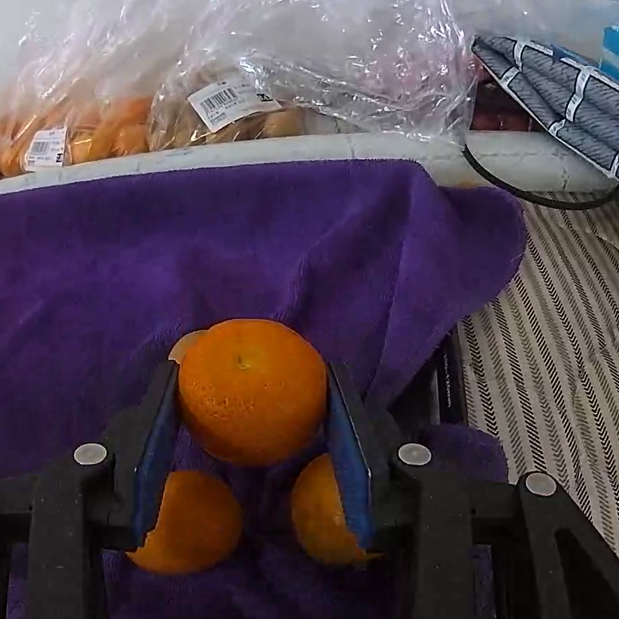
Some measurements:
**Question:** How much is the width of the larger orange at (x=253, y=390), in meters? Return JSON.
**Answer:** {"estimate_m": 0.037}

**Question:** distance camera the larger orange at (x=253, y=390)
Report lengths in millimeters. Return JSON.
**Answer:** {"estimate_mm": 100}

